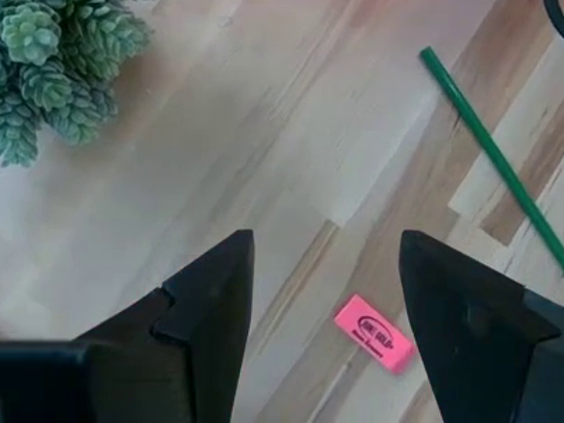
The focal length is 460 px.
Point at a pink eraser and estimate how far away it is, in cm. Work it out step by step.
Pixel: (373, 330)
Edges: (344, 306), (409, 364)
Size in pixels = sqrt((409 - 344)^2 + (364 - 306)^2) = 87 px
Actual size: about 5.2 cm
Distance = focal length * actual size / size in pixels = 460 * 5.2 / 87 = 27.5 cm
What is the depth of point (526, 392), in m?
0.061
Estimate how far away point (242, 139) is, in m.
0.282
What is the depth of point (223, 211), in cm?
27.7
